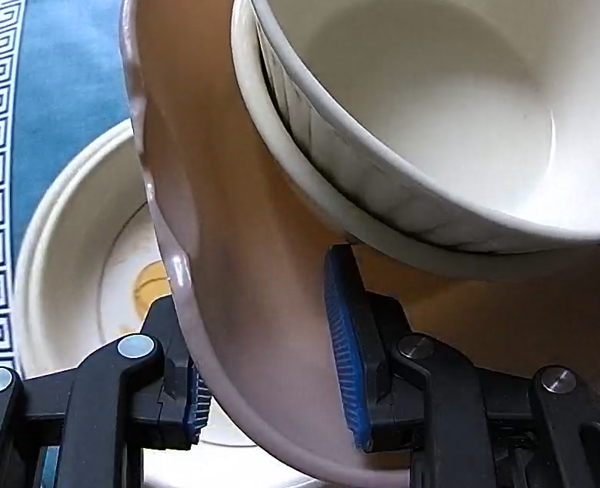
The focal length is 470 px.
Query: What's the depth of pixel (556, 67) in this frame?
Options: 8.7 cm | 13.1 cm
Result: 13.1 cm
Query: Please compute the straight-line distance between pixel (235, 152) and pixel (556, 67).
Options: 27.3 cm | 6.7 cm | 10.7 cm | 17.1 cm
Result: 10.7 cm
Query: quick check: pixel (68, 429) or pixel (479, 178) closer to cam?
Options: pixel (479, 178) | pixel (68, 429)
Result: pixel (68, 429)
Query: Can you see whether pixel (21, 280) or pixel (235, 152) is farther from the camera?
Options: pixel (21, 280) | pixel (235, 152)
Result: pixel (21, 280)
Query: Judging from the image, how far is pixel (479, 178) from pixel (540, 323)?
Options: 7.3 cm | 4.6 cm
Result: 4.6 cm
